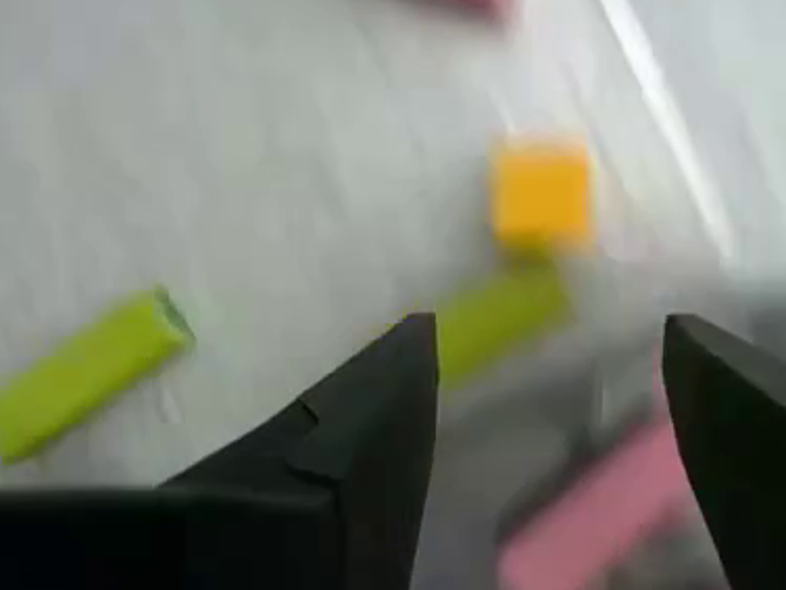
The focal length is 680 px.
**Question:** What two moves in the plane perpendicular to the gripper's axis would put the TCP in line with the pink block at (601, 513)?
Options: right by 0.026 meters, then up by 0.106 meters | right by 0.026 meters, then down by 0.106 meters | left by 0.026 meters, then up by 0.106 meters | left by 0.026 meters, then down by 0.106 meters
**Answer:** right by 0.026 meters, then down by 0.106 meters

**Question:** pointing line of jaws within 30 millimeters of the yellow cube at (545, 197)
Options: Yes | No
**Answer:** Yes

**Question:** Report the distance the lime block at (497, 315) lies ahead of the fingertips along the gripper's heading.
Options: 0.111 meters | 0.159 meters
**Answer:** 0.111 meters

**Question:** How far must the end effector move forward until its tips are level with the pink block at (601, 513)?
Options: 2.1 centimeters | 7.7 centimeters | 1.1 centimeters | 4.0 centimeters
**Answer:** 7.7 centimeters

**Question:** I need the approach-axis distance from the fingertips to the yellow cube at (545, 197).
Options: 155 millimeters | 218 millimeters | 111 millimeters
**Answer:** 111 millimeters

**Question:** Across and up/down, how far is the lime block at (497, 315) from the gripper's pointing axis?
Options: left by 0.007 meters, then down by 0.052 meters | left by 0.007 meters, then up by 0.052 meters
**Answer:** left by 0.007 meters, then down by 0.052 meters

